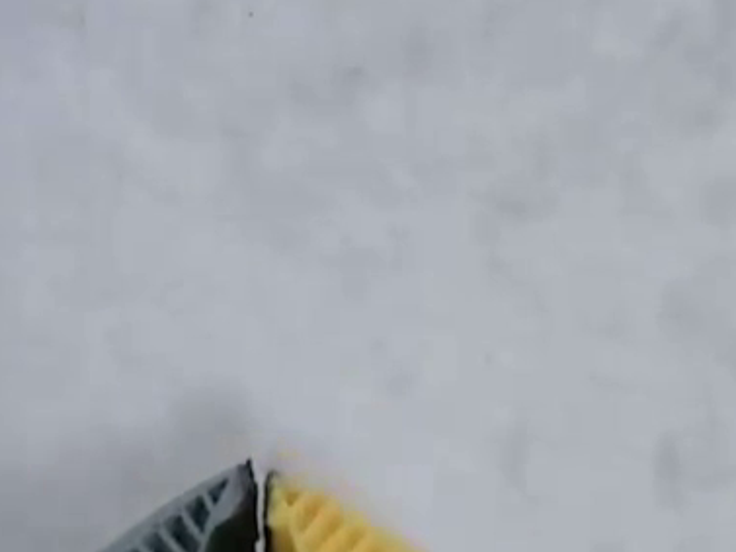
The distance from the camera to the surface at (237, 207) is 0.147m.
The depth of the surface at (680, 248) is 0.142m.
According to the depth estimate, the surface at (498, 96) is 0.148m from the camera.
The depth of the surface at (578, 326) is 0.140m.
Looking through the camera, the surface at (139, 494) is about 0.139m away.
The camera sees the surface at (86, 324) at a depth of 0.145m.
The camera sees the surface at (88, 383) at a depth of 0.143m.
